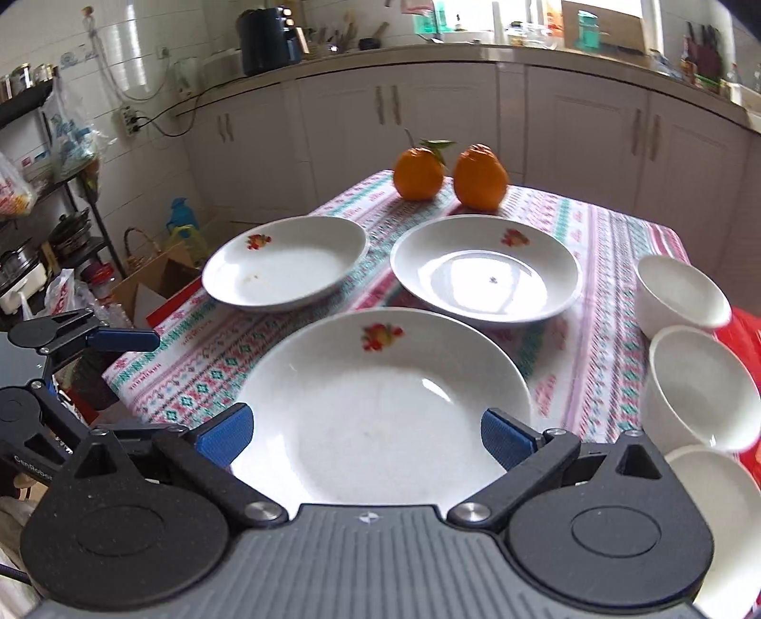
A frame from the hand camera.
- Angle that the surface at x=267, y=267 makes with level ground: 4 degrees
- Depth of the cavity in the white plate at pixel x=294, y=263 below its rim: 0.028 meters
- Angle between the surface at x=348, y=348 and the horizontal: 41 degrees
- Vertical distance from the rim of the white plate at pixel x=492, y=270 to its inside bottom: 0.029 meters
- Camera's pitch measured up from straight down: 52 degrees
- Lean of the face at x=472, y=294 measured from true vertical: 89 degrees
